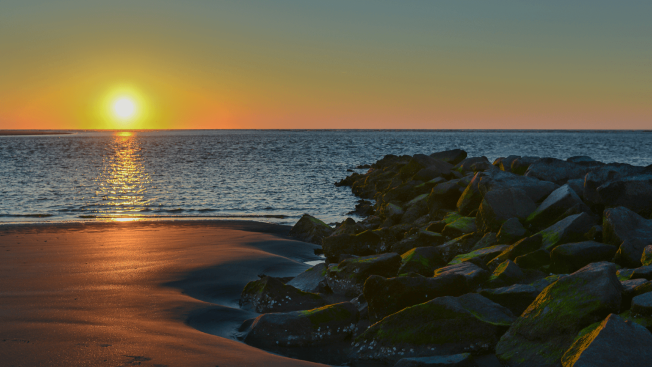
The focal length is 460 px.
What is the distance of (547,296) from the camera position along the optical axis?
5184 mm

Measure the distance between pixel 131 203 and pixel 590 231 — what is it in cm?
1725

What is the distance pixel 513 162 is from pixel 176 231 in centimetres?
1000

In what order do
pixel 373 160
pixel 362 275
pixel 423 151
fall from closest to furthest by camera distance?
pixel 362 275, pixel 373 160, pixel 423 151

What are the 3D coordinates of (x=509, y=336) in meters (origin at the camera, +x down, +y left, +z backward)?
(1.70, -2.04, -5.07)

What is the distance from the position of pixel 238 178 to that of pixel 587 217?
77.3ft

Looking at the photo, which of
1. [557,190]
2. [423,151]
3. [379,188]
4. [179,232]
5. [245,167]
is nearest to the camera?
[557,190]

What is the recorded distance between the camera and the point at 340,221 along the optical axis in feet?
52.4

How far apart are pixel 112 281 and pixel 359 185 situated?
1848 centimetres

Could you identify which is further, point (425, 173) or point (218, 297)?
point (425, 173)

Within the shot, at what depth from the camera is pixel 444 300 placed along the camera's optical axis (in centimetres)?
551

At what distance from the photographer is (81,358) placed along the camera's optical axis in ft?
15.3

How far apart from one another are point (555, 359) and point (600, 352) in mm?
582

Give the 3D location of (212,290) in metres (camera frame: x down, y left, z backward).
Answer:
(1.85, 1.96, -7.90)

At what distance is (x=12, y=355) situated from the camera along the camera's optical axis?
15.3 feet

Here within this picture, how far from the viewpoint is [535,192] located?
9805mm

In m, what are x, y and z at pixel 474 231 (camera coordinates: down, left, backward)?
(0.99, -3.06, -9.41)

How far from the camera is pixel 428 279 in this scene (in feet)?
20.5

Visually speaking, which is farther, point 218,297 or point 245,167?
point 245,167

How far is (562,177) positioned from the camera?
11438 mm

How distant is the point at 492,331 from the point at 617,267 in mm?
2630

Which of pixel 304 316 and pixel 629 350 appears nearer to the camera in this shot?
pixel 629 350

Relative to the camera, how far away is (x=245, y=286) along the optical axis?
7.49 m
